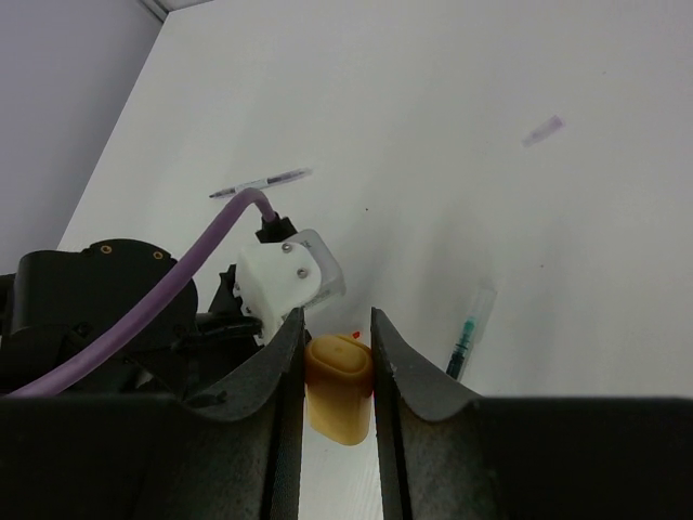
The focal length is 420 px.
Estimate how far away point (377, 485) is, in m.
0.323
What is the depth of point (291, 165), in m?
0.484
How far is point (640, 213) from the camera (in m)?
0.302
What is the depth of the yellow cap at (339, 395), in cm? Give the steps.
Actual size ≈ 3.4 cm
Edge pixels: (339, 336), (339, 442)
Size in pixels = 442 - 336 = 106 px
Distance = focal length · actual size / size in pixels = 420 · 3.4 / 106 = 13.5 cm
